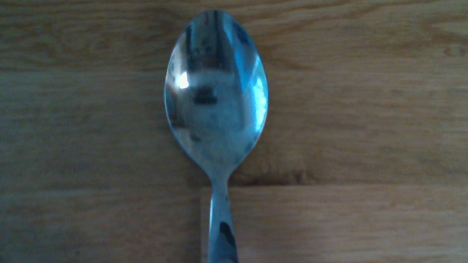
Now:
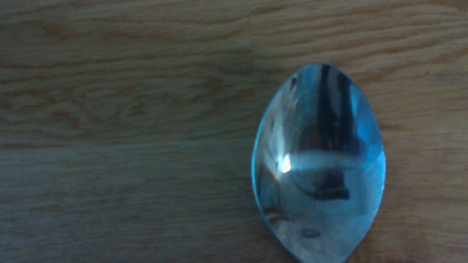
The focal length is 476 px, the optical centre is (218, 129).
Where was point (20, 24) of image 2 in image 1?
out of view
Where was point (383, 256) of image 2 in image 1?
[288, 166]
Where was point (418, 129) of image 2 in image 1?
[325, 71]
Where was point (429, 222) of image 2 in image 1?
[326, 142]
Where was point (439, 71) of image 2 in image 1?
[347, 26]
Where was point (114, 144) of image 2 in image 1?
[83, 72]
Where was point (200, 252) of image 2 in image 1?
[148, 158]
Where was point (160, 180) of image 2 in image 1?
[119, 102]
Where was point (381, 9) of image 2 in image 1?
out of view
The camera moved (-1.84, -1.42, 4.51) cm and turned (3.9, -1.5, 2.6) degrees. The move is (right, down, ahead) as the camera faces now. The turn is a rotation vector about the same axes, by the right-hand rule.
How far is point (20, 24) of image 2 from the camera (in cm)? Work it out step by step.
Same point in image 1: out of view, so can't triangulate
Depth by eye ≈ 19.6 cm
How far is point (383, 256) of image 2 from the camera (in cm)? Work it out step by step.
Same point in image 1: (288, 166)
Lens distortion: small
With the camera's turn undone = (288, 166) rotated by (-3.9, 1.5, -2.6) degrees = (304, 195)
Parallax in x = 304 - 383 = -79 px
Pixels from centre = 304 - 218 = 86 px
Depth = (focal length · move right - pixels from centre · move ahead) / parallax = (476 · (-1.84) - 86 · 4.51) / (-79) = (-875.84 - 387.86) / (-79) = -1263.7 / (-79) = 16.0 cm
